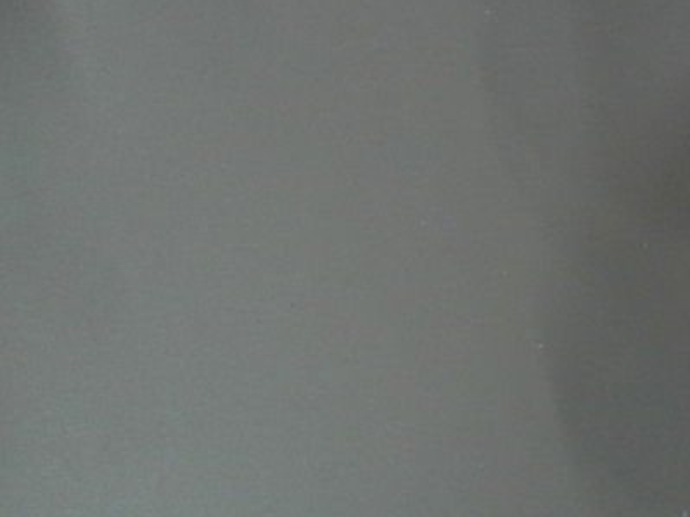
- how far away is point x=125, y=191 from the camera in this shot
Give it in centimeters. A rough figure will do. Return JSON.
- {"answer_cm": 33}
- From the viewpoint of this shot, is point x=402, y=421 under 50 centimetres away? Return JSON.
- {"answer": true}
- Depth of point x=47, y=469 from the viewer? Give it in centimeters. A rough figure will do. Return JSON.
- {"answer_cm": 34}
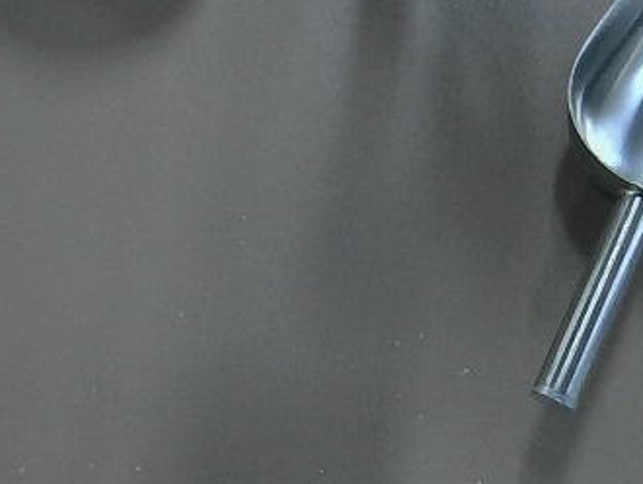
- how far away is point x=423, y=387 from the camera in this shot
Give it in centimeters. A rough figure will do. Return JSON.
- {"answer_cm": 41}
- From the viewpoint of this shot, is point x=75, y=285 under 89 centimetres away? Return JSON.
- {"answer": true}
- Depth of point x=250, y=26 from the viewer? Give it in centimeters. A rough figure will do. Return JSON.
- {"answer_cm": 46}
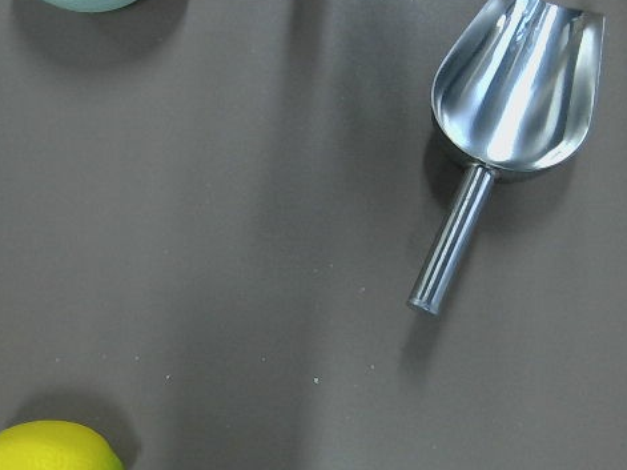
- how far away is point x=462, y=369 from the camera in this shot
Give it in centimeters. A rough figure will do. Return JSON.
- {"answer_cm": 40}
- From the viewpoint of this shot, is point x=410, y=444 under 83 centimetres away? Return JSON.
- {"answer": true}
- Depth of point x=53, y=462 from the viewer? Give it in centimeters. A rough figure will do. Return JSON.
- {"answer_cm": 35}
